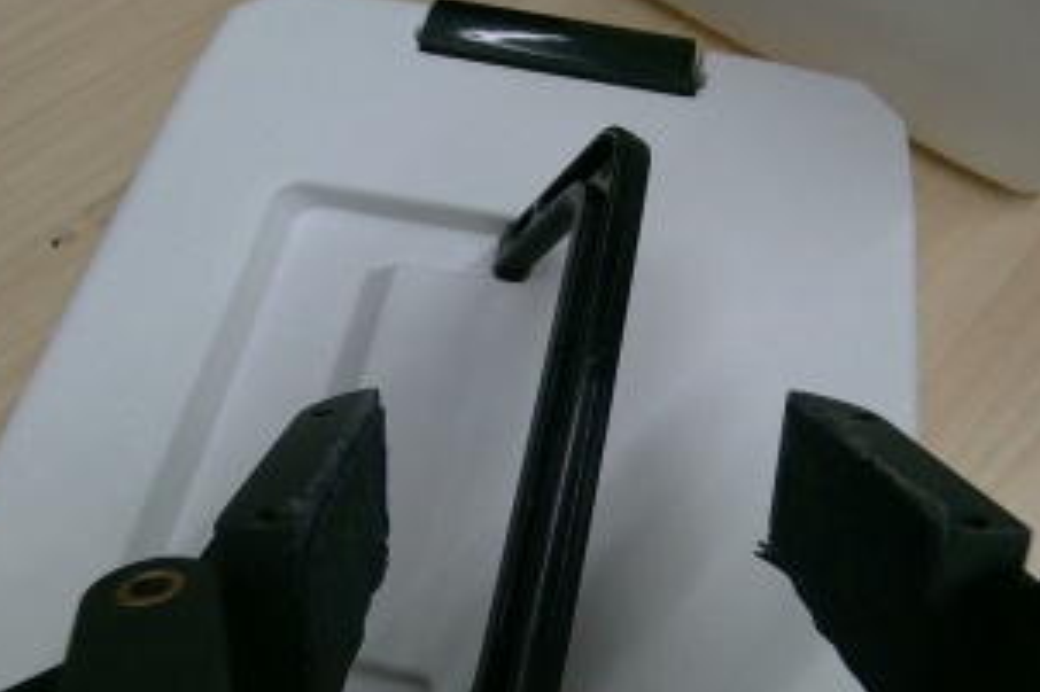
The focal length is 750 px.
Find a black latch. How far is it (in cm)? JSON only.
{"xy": [563, 43], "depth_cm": 18.6}
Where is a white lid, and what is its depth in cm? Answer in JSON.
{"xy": [786, 242], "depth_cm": 17.0}
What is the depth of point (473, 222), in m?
0.170
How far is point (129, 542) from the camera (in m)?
0.142
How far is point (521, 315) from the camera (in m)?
0.158
